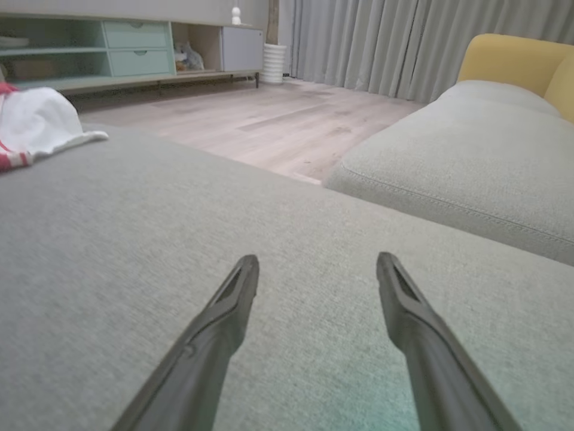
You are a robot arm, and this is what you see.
The white ribbed vase at (274,63) — depth in m? Roughly is fine. Number only.
3.1
In this picture, how far from the camera is the surface at (222,60) in m? Roughly is fine. Number only.
2.5
Taking depth into account, what's the distance between the surface at (222,60) and the white ribbed vase at (274,63) in m? Roughly is fine. Number only.
0.8
